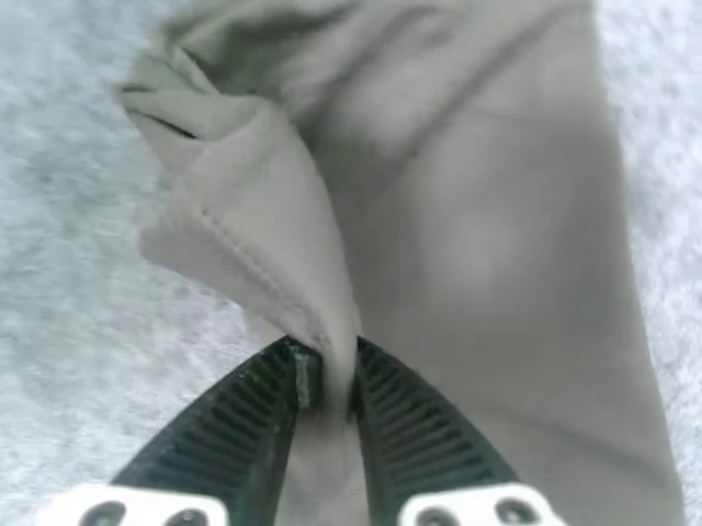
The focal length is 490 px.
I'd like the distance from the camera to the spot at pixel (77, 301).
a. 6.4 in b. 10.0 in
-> a
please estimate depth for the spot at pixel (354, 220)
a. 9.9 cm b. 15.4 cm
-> b
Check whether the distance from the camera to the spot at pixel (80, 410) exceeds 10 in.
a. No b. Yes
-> a
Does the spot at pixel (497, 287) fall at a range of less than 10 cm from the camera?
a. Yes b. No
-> b
